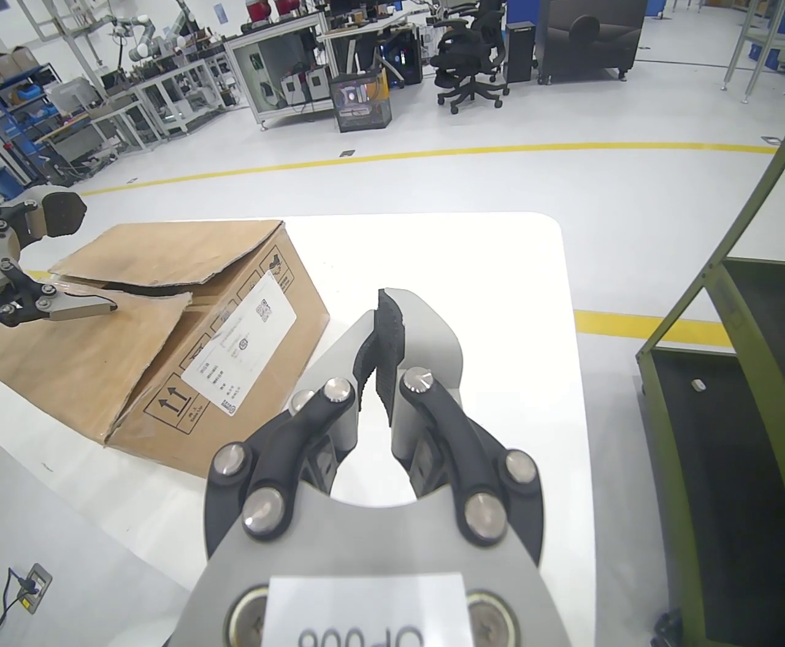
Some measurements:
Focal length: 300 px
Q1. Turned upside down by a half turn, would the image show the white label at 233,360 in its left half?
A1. No

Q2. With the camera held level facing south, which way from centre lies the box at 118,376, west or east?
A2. East

